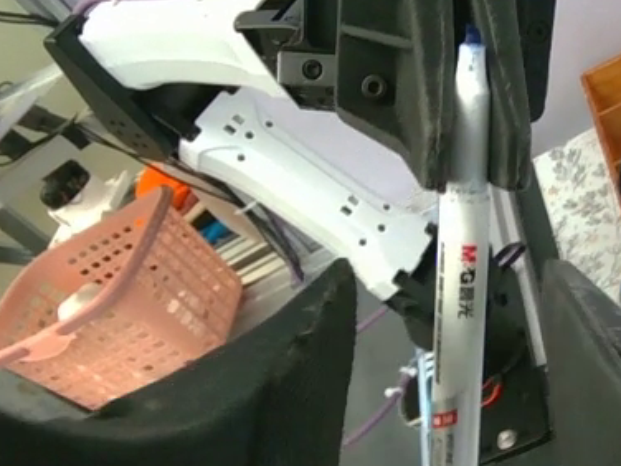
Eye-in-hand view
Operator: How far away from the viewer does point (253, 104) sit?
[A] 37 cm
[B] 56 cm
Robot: B
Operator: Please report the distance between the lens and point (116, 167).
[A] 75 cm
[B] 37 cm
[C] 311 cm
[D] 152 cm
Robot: D
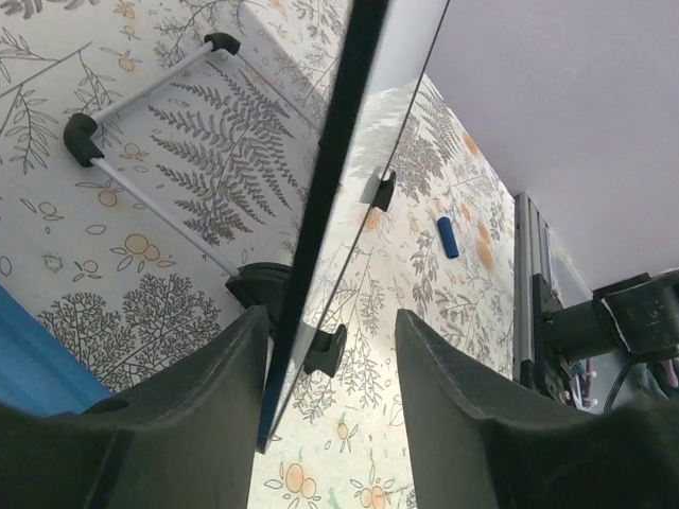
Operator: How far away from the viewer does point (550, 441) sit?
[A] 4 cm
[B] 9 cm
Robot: A
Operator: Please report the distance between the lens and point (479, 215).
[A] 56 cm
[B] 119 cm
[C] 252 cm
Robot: A
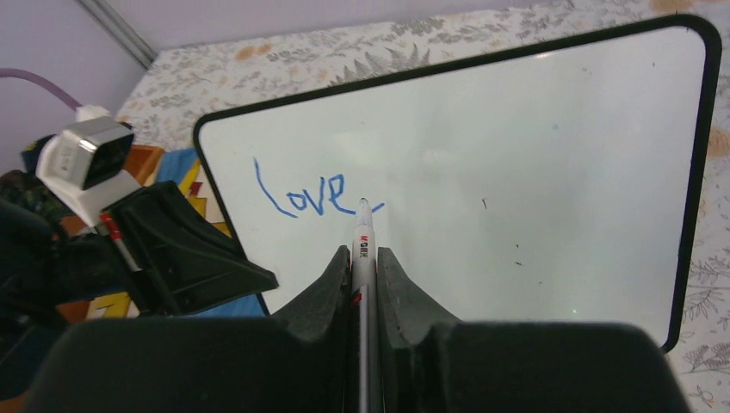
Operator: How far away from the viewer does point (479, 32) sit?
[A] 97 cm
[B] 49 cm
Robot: B
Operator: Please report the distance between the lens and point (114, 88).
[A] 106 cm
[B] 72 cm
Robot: B
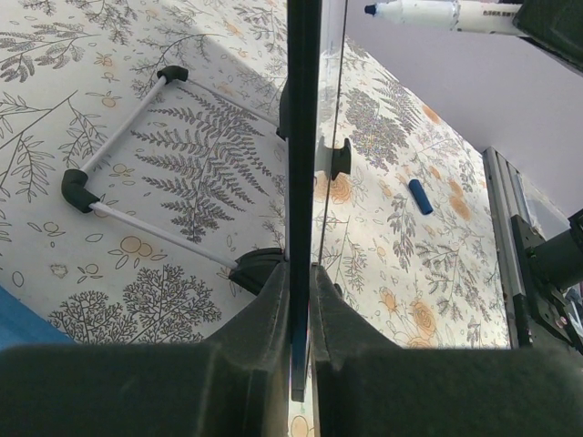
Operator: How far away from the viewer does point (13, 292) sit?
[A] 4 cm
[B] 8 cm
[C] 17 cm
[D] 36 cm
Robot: C
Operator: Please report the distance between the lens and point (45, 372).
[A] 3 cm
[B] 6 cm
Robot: A
